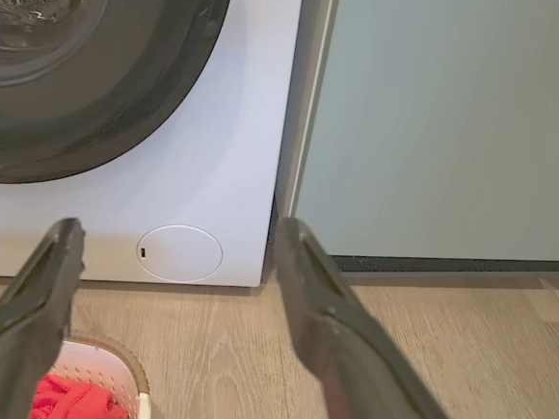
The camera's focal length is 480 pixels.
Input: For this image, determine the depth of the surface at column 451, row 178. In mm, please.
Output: 604 mm
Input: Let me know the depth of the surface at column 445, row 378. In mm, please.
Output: 661 mm
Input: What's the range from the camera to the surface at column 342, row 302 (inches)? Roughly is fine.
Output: 4 in
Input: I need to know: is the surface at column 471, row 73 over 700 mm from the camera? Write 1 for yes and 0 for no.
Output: 0
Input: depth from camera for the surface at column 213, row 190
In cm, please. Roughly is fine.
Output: 55 cm
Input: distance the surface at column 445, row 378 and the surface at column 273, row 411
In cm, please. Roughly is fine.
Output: 22 cm
